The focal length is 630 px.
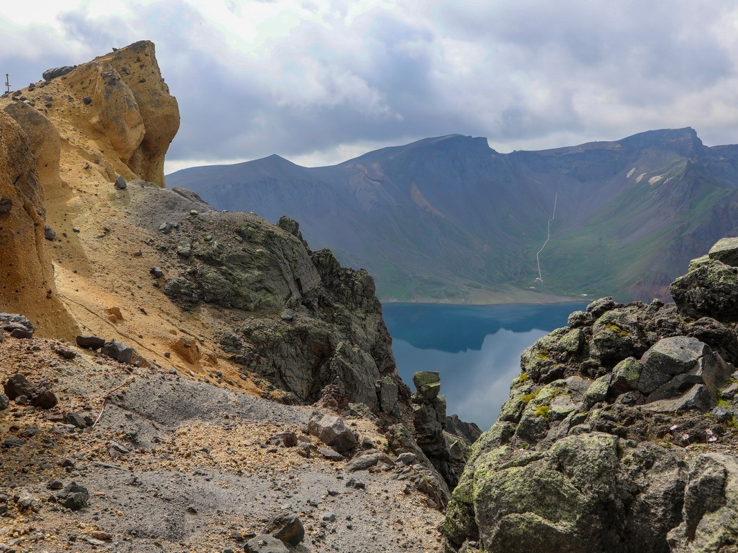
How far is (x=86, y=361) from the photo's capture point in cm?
1883

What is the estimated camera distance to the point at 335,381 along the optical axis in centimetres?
3283

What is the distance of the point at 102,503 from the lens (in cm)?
1180

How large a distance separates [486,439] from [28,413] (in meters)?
10.4

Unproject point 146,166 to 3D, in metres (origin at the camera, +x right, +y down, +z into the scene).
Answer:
(-20.19, -9.94, 57.59)

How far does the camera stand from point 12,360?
16.7 m

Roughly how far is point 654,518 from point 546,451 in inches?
73.7

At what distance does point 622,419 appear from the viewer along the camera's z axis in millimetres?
10232

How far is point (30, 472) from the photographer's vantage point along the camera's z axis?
39.6 feet

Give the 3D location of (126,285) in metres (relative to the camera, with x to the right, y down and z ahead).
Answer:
(-12.65, 0.46, 33.22)

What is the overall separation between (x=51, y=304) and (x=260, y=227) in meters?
19.8

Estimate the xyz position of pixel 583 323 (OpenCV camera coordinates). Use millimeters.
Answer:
(4736, 1033, 13790)

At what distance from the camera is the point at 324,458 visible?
19.0 metres

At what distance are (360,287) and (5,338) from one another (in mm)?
29927

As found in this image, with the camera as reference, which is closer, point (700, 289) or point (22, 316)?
point (700, 289)

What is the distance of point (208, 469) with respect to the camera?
15.9 m

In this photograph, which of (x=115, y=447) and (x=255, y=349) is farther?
(x=255, y=349)

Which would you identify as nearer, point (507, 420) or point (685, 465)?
point (685, 465)

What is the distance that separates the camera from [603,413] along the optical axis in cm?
1040

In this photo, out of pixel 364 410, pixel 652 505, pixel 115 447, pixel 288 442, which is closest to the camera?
pixel 652 505

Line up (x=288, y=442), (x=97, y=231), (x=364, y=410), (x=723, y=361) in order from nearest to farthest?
(x=723, y=361) < (x=288, y=442) < (x=364, y=410) < (x=97, y=231)

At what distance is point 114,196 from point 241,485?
3161 cm

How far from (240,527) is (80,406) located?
6.09m
